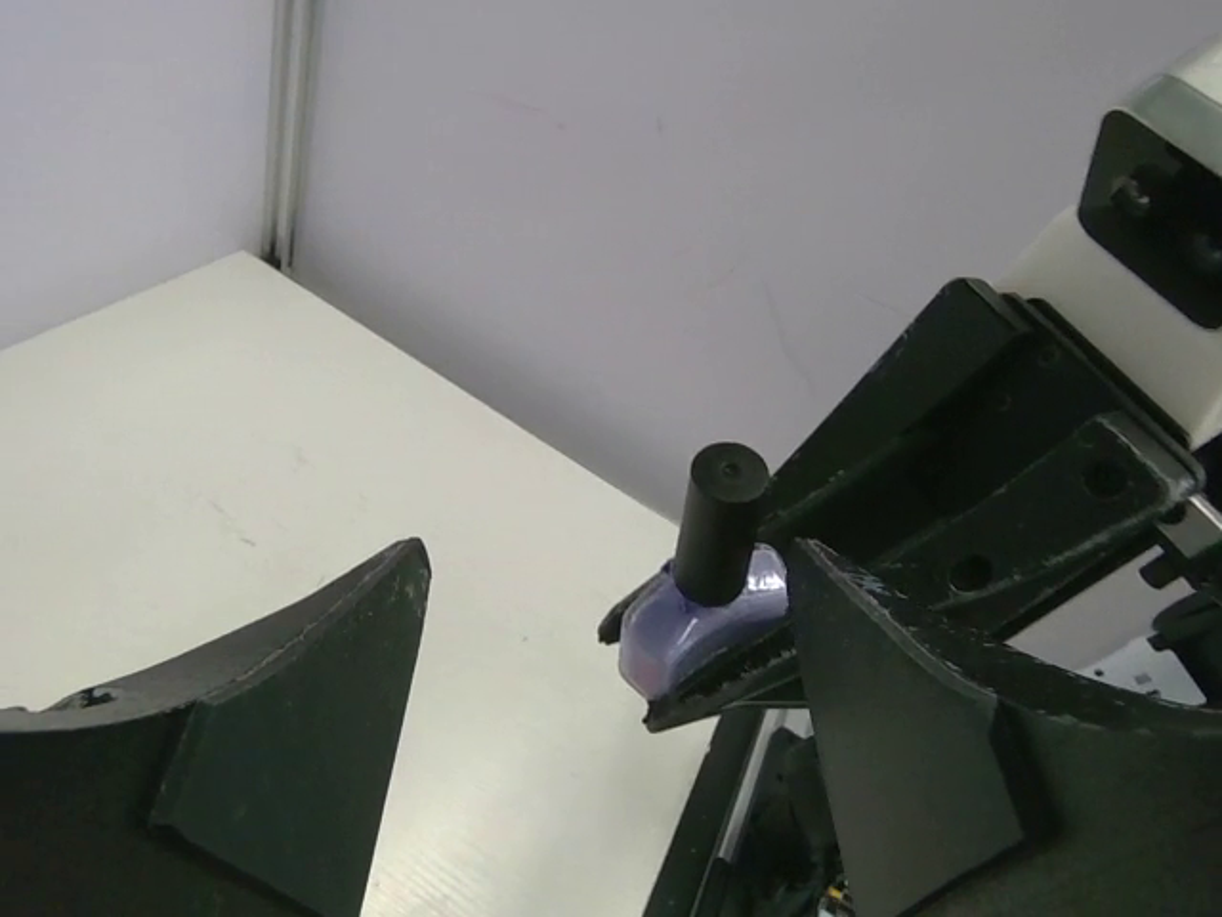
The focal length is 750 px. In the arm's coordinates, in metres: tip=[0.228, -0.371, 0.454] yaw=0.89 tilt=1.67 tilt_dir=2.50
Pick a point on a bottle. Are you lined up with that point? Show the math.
Bottle: at (711, 614)
Going straight down, the gripper lands: below the picture
Gap right in the picture ≈ 0.027 m
Gap up in the picture ≈ -0.003 m
Picture right, in the arm's axes = (cos(yaw), sin(yaw)) = (cos(0.89), sin(0.89)) = (0.629, 0.777)
Picture up, in the arm's axes = (-sin(yaw), cos(yaw)) = (-0.777, 0.629)
Move = gap right × picture right + gap up × picture up = 0.027 × (0.629, 0.777) + (-0.003) × (-0.777, 0.629) = (0.019, 0.019) m
Goal = tip + move = (0.228, -0.371) + (0.019, 0.019) = (0.247, -0.352) m
Length of the move = √(0.019² + 0.019²) = 0.027 m
Lined up (within 0.02 m)? 0.027 ≥ 0.02, so no
